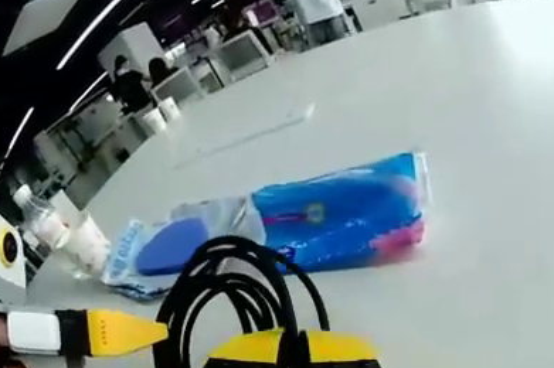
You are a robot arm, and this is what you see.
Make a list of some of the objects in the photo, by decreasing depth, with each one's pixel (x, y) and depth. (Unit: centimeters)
computer monitor: [244, 55]; 243.1 cm
white paper cup: [169, 109]; 106.8 cm
white paper cup: [153, 121]; 99.8 cm
white paper cup: [88, 246]; 31.8 cm
blue plastic package: [374, 213]; 21.3 cm

